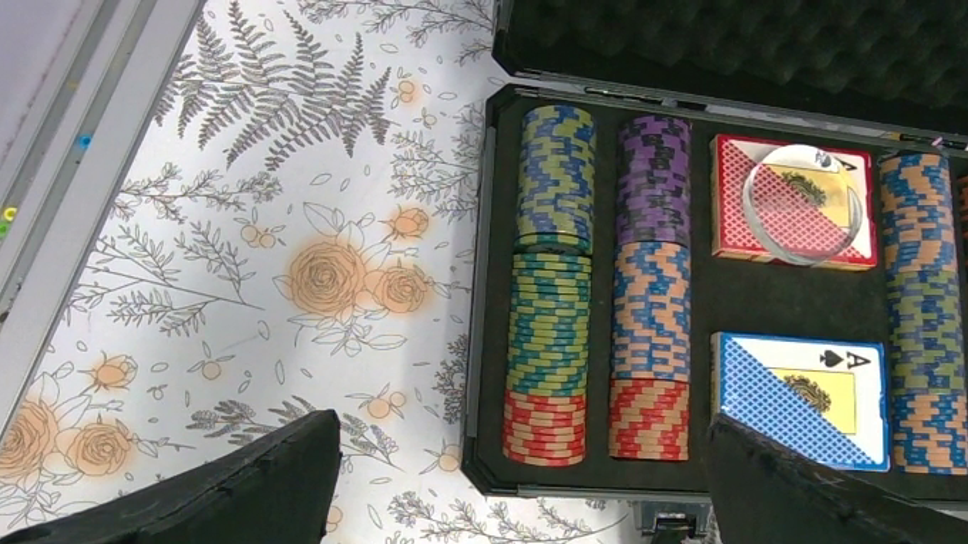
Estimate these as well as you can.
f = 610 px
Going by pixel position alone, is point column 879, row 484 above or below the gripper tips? Below
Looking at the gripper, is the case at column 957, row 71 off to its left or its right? Right
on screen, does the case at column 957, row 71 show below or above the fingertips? Above
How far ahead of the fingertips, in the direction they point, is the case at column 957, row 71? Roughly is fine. 246 mm
